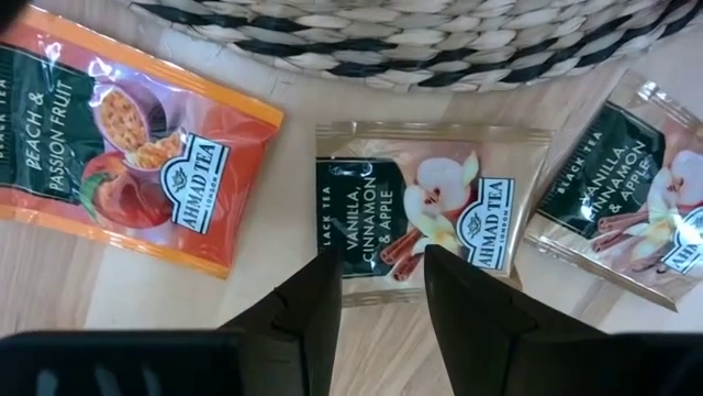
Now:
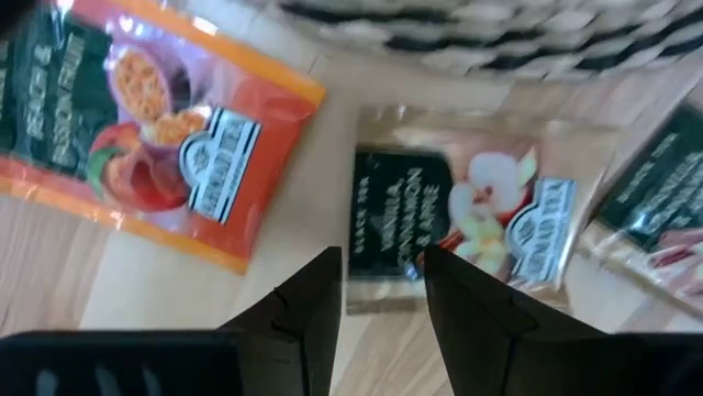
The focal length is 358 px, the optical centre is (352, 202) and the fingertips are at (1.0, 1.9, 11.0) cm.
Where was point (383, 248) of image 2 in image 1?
[349, 246]
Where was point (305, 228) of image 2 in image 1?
[278, 234]
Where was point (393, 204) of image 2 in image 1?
[354, 208]
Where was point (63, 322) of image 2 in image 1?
[68, 324]
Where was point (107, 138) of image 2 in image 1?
[95, 165]
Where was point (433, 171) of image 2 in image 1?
[386, 177]
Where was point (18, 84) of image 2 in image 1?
[16, 124]
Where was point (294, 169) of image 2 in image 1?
[263, 184]
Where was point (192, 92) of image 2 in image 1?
[168, 122]
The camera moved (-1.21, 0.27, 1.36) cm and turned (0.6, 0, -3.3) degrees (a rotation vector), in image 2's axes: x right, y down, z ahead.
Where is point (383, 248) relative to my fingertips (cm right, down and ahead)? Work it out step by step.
Same point in image 1: (349, 246)
Lens distortion: small
With the camera's turn undone = (349, 246) rotated by (-0.6, 0, 3.3) degrees = (346, 250)
Disparity in x = 346 − 383 = -37 px
Pixels from centre = 346 − 352 = -6 px
Depth = (focal length × move right − pixels from centre × move ahead) ÷ disparity = (358 × (-1.21) − (-6) × 1.36) ÷ (-37) = (-433.18 − (-8.16)) ÷ (-37) = -425.02 ÷ (-37) = 11.5 cm
Right of the camera = (x − centre x) × depth ÷ focal length = (383 − 352) × 11.5 ÷ 358 = 1.0 cm
Down from the camera = (y − centre y) × depth ÷ focal length = (248 − 202) × 11.5 ÷ 358 = 1.5 cm
From the fingertips = (right, down, depth) − fingertips = (1.0, 1.5, 11.5) − (1.0, 1.9, 11.0) = (0.0, -0.4, 0.5) cm
If I closed now, would that point be between the fingertips? maybe
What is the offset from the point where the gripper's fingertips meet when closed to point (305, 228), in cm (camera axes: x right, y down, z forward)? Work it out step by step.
Same point in image 1: (278, 234)
Lens distortion: small
With the camera's turn undone = (278, 234) rotated by (-0.6, 0, 3.3) degrees = (276, 233)
Disparity in x = 276 − 305 = -29 px
Pixels from centre = 276 − 352 = -76 px
Depth = (focal length × move right − pixels from centre × move ahead) ÷ disparity = (358 × (-1.21) − (-76) × 1.36) ÷ (-29) = (-433.18 − (-103.36)) ÷ (-29) = -329.82 ÷ (-29) = 11.4 cm
Right of the camera = (x − centre x) × depth ÷ focal length = (305 − 352) × 11.4 ÷ 358 = -1.5 cm
Down from the camera = (y − centre y) × depth ÷ focal length = (228 − 202) × 11.4 ÷ 358 = 0.8 cm
From the fingertips = (right, down, depth) − fingertips = (-1.5, 0.8, 11.4) − (1.0, 1.9, 11.0) = (-2.5, -1.1, 0.4) cm
If I closed now, would that point be between the fingertips? maybe
